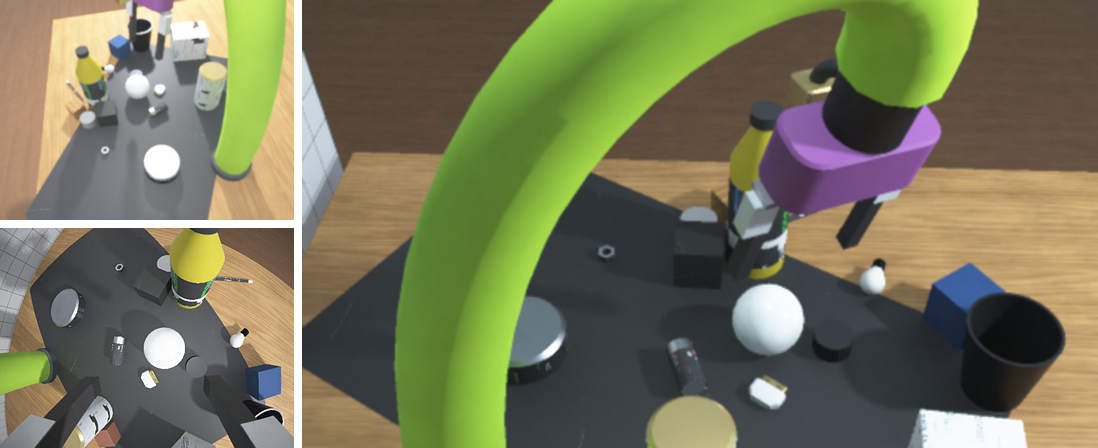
Q1. From this vantage point, how far off is the cap at pixel column 196, row 366? Answer in centimeters. Leave out the unit.
A1. 24.1

Q2. How far away from the viewer does the cube at pixel column 154, row 284 sit? Answer in centimeters. Leave out the unit.
A2. 23.5

Q3. Quick one: depth of the plug at pixel column 149, row 379? Answer in centimeters. Leave out the unit.
A3. 26.3

Q4. please estimate depth for the bottle at pixel column 196, row 255
Answer in centimeters. Leave out the unit.
A4. 11.9

